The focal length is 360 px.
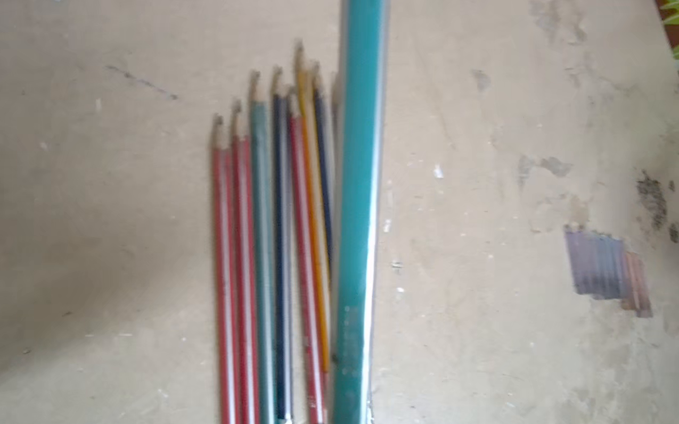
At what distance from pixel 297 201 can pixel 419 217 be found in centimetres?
8.2

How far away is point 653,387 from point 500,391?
19.0 centimetres

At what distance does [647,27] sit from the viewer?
16.53 inches

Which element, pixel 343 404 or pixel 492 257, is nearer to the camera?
pixel 343 404

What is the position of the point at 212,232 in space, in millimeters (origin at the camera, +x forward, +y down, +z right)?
(168, 10, -60)

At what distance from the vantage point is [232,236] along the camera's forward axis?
0.560 feet

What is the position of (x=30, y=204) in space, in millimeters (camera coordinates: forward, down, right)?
(141, -2, -122)

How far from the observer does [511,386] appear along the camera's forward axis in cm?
23.2

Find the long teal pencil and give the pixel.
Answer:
(360, 150)

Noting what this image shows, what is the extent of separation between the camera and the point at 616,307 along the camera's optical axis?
0.300m

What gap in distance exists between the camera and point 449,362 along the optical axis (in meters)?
0.213

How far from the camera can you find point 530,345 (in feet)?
0.811

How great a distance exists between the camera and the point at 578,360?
0.874 feet

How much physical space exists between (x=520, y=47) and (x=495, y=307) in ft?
0.661

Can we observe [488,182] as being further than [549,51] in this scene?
No

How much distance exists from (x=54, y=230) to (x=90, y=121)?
0.151 feet

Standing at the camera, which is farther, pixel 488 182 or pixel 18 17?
pixel 488 182

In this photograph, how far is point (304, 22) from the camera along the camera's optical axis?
21.6 centimetres
